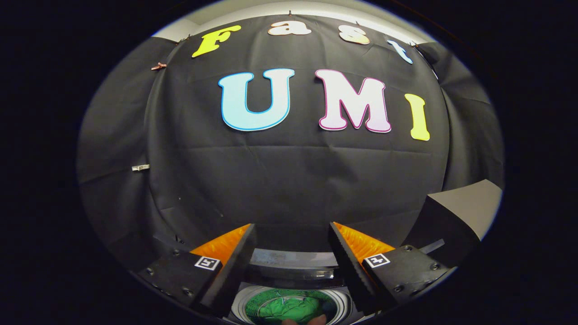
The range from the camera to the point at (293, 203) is 62.0 cm.
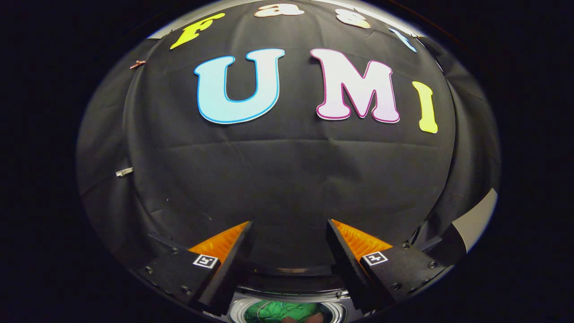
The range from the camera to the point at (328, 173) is 49.6 cm.
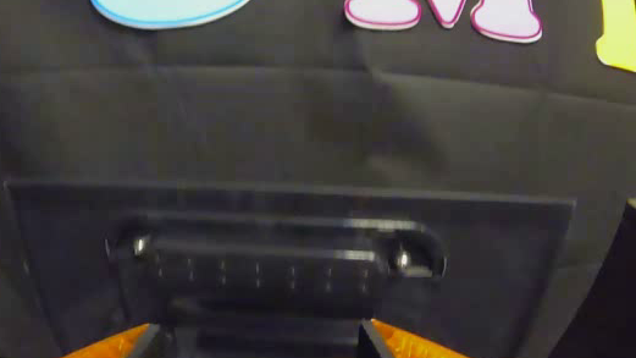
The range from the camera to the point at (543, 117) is 62.3 cm.
